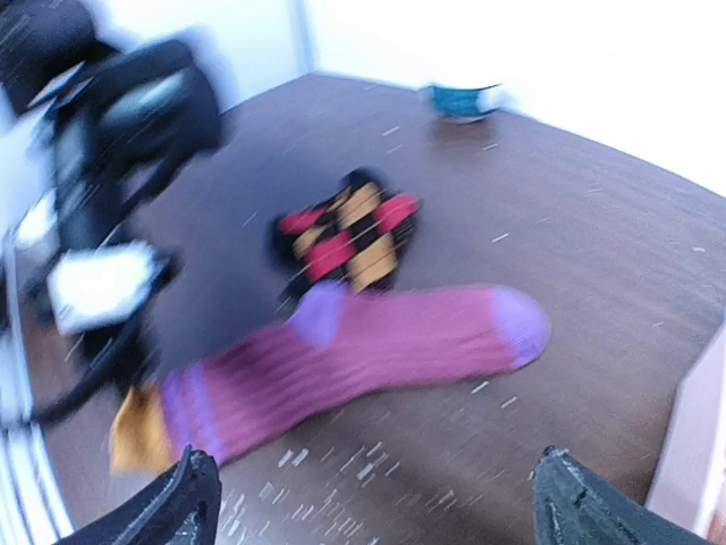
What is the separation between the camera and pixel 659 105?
0.384 m

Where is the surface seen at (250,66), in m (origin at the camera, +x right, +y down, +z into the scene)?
(-0.250, -0.429, 0.708)

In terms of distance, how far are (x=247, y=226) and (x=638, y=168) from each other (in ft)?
1.563

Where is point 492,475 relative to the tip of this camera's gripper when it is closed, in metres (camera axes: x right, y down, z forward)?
(0.069, 0.061, 0.097)

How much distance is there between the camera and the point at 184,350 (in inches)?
10.46

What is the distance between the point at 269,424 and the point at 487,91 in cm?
46.8

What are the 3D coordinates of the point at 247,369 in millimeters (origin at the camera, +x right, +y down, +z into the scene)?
(-83, 68, 249)

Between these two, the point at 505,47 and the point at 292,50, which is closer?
the point at 505,47

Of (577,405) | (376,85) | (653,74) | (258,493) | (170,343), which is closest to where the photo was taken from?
(258,493)

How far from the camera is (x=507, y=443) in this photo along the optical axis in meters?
0.201

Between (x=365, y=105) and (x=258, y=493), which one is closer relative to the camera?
(x=258, y=493)

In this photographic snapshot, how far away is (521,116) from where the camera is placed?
0.507 meters

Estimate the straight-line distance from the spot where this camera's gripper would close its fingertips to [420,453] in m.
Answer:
0.126

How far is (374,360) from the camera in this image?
245mm

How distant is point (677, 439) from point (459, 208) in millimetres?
273

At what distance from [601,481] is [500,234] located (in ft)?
0.920

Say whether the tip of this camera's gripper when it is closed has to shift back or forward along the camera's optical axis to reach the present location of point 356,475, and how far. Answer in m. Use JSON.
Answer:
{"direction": "forward", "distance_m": 0.105}

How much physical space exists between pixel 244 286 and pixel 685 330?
14.48 inches

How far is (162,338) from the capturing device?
274 millimetres

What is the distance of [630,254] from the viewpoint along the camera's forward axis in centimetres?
29.9

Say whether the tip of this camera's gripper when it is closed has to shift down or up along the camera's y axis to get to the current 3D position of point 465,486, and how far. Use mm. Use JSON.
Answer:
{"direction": "down", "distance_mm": 66}

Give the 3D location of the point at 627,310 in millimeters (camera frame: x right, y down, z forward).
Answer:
(206, 32, 257)

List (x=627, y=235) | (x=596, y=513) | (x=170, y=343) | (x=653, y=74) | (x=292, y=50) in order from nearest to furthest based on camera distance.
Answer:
(x=596, y=513) < (x=170, y=343) < (x=627, y=235) < (x=653, y=74) < (x=292, y=50)

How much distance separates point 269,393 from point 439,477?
0.118 meters

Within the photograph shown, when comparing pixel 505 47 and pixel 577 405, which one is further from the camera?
pixel 505 47

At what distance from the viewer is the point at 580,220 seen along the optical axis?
13.18 inches

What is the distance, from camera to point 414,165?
16.48 inches
